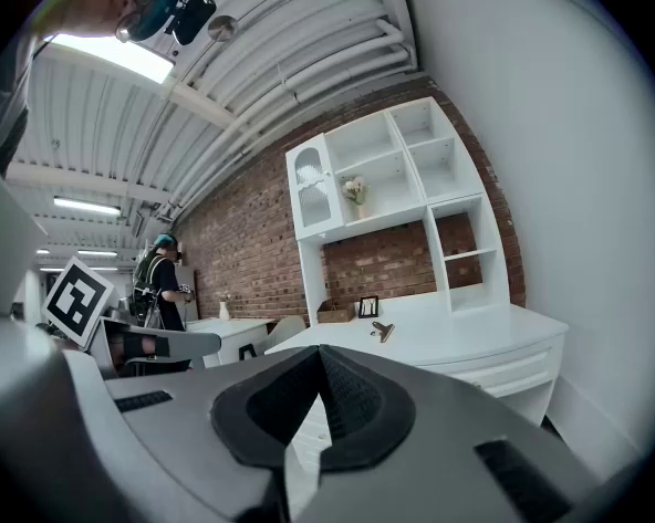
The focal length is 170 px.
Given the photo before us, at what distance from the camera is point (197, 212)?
231.1cm

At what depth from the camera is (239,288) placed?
1.69 m

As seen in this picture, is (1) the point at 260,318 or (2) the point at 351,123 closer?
(2) the point at 351,123

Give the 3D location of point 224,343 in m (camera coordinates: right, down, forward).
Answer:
(-0.715, 0.573, 0.975)

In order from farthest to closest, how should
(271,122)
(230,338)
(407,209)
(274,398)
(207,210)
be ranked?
(207,210) > (271,122) > (230,338) > (407,209) > (274,398)

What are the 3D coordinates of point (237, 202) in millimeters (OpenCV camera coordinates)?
(-1073, -707, 1785)

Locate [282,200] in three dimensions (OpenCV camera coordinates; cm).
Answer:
(-41.1, -56.5, 146.2)

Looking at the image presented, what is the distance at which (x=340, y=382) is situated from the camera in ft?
0.26

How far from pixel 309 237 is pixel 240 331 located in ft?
2.91

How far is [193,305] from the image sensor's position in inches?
80.05

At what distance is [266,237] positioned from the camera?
1528 mm

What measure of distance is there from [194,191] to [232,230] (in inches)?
43.71

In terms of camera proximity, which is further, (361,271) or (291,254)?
(291,254)

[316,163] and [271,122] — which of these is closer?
[316,163]

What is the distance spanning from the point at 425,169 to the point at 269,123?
1471 millimetres

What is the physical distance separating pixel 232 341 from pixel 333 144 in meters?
1.56

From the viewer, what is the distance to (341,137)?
37.56 inches

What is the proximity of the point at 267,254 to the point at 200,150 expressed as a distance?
6.257 ft

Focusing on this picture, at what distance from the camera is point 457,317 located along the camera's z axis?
59.1 centimetres

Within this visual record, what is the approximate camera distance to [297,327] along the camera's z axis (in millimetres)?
1159

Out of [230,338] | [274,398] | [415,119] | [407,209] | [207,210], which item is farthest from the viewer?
[207,210]

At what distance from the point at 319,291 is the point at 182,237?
3240 mm

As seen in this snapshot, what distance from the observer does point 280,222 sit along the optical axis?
145.8cm
